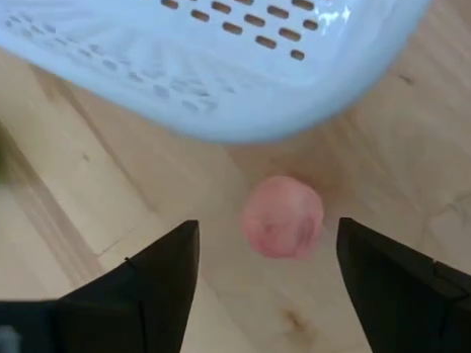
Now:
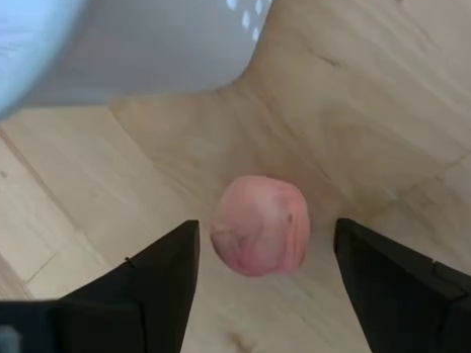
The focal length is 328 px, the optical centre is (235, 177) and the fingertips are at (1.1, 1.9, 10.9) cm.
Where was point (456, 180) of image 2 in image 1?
out of view
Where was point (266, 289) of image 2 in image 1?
[321, 270]
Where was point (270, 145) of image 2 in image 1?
[344, 148]
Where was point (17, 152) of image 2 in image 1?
[102, 138]
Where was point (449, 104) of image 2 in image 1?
out of view
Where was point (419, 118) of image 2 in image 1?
out of view
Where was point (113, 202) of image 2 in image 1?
[188, 188]
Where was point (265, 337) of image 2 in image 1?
[319, 315]
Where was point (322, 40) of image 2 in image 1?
[401, 61]
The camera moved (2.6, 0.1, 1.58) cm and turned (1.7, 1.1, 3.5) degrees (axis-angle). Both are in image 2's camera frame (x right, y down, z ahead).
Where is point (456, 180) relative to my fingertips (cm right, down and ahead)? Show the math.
Match in image 1: out of view, so can't triangulate
Depth by eye: about 9.4 cm
Right of the camera = (x - centre x) * depth / focal length = (456 - 235) * 9.4 / 328 = 6.3 cm
Down from the camera = (y - centre y) * depth / focal length = (180 - 177) * 9.4 / 328 = 0.1 cm
From the fingertips = (right, down, depth) - fingertips = (6.3, 0.1, 9.4) - (1.1, 1.9, 10.9) = (5.2, -1.8, -1.5) cm
Between the fingers? no
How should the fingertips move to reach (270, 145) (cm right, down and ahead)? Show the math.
Match in image 1: (344, 148)
Lens distortion: small
With the camera's turn undone = (344, 148) rotated by (-1.7, -1.1, -3.5) degrees = (335, 152)
Parallax in x = 335 - 270 = 65 px
Pixels from centre = 335 - 235 = 100 px
Depth = (focal length * move right - pixels from centre * move ahead) / parallax = (328 * 2.6 - 100 * 1.58) / 65 = (852.8 - 158) / 65 = 694.8 / 65 = 10.7 cm
Right of the camera = (x - centre x) * depth / focal length = (270 - 235) * 10.7 / 328 = 1.1 cm
Down from the camera = (y - centre y) * depth / focal length = (145 - 177) * 10.7 / 328 = -1.0 cm
From the fingertips = (right, down, depth) - fingertips = (1.1, -1.0, 10.7) - (1.1, 1.9, 10.9) = (0.0, -2.9, -0.2) cm
Between the fingers? no
